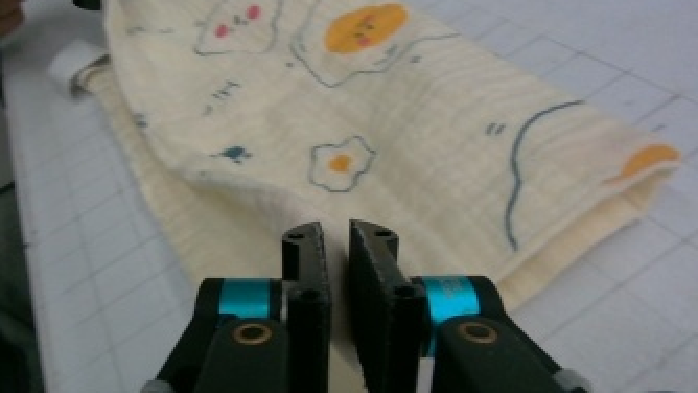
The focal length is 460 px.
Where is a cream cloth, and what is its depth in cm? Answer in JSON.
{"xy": [308, 107], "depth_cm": 20.3}
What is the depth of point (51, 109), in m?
0.281
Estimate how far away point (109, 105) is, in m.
0.258
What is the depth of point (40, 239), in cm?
21.1
